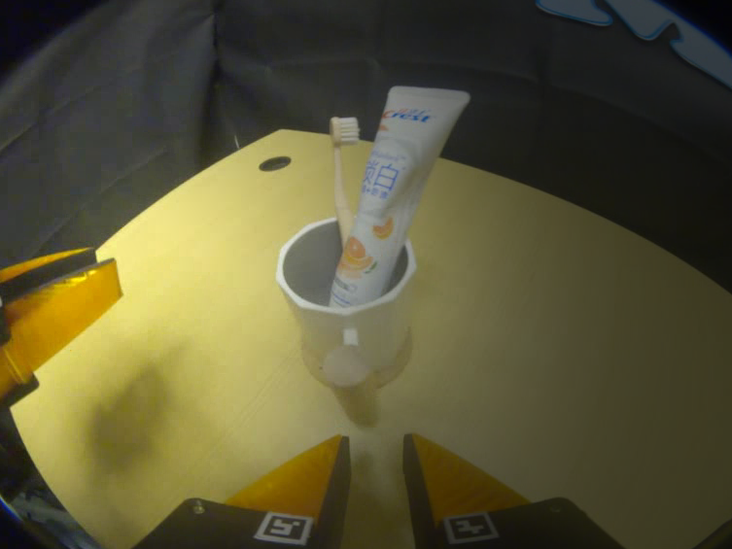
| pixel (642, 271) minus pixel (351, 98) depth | -248 millimetres |
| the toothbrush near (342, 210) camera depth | 191 millimetres |
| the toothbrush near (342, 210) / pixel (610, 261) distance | 349 millimetres |
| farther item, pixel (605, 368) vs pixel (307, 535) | pixel (605, 368) |
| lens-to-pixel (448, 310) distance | 287 millimetres |
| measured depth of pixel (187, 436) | 213 millimetres |
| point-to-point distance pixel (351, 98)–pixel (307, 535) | 691 millimetres |
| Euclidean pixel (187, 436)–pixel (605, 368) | 399 millimetres |
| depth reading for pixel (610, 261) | 312 millimetres |
